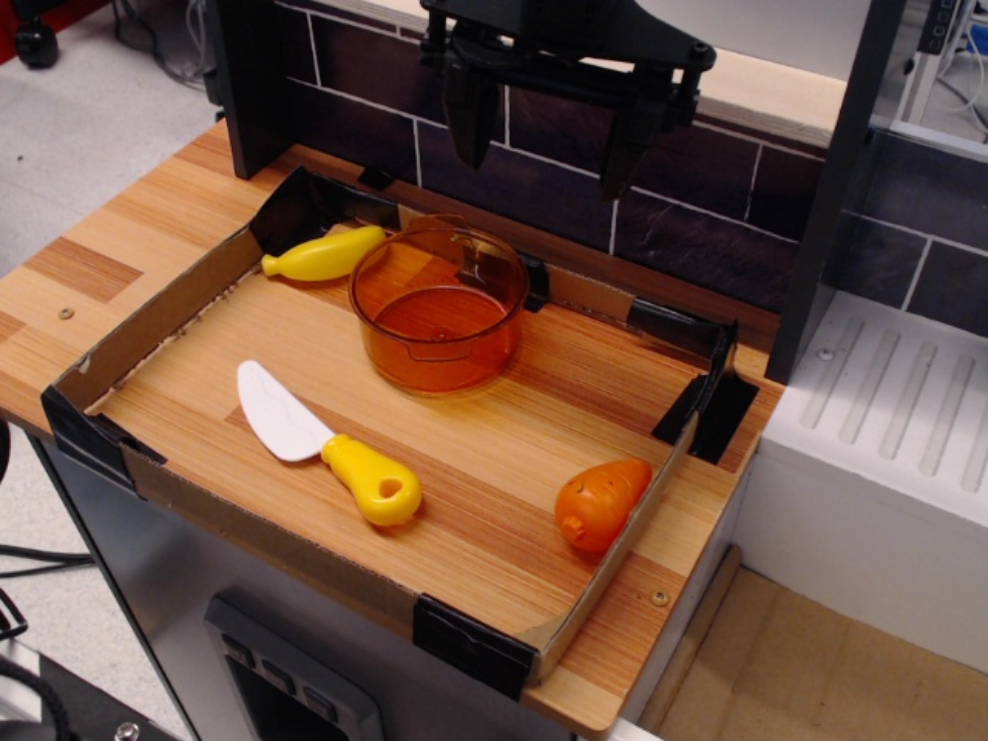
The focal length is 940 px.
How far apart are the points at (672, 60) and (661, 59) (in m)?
0.004
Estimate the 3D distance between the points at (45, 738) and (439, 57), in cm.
25.2
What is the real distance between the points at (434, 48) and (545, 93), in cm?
4.3
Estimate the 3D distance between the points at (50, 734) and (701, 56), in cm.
28.7
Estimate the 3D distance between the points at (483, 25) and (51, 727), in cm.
25.3
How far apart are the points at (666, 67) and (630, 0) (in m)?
0.03
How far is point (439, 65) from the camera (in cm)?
34.4
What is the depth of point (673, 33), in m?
0.32
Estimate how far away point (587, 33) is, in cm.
31.0
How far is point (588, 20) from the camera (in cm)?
30.6
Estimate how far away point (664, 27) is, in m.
0.32
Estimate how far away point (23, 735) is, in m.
0.26
